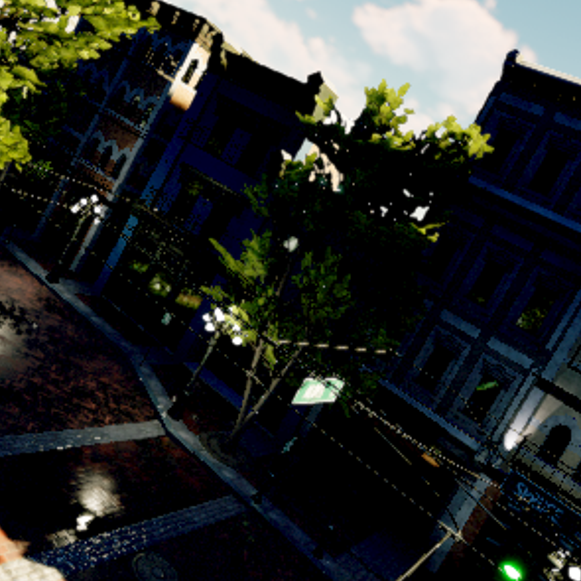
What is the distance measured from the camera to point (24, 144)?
218 inches

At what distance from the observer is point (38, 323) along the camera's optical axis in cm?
2001

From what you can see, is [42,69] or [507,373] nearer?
[507,373]

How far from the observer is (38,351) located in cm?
1822

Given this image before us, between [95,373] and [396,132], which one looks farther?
[95,373]

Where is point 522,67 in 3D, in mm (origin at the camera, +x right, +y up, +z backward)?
(7039, 6828, -18780)

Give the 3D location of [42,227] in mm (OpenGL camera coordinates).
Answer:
(-11177, 2939, -27895)

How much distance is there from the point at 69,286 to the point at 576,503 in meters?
18.6

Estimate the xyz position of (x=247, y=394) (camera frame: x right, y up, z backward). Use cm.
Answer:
(-126, -288, -1829)

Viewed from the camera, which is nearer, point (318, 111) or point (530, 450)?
point (530, 450)

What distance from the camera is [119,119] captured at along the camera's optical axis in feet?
87.7

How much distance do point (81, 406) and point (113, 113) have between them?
15.0 meters

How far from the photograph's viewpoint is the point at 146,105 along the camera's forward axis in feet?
85.7

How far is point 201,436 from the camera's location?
18.5m

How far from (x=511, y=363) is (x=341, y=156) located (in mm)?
7676

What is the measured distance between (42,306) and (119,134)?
29.3ft

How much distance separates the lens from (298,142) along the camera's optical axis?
22105mm

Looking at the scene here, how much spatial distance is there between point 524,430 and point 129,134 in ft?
62.2

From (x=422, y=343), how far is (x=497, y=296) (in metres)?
2.65

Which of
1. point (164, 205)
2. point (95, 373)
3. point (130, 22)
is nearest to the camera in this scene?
point (130, 22)

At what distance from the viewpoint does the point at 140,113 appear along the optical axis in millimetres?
26203

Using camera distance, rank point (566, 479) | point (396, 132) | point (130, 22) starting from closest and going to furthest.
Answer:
point (130, 22) < point (396, 132) < point (566, 479)

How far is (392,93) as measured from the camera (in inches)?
638
